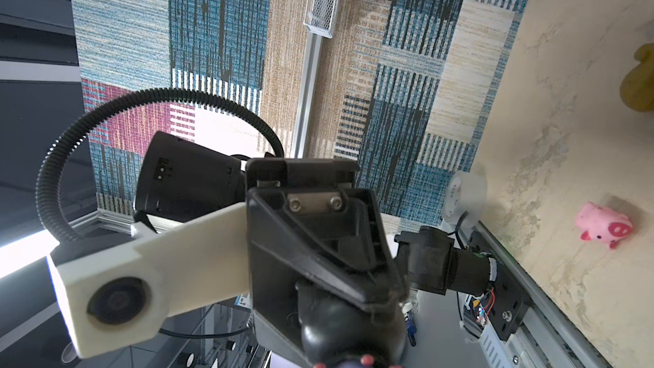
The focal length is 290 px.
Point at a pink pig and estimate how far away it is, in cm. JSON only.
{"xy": [603, 224], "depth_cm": 24.8}
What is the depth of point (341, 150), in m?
0.731
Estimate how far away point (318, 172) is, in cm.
17.1
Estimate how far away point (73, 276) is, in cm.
11.1
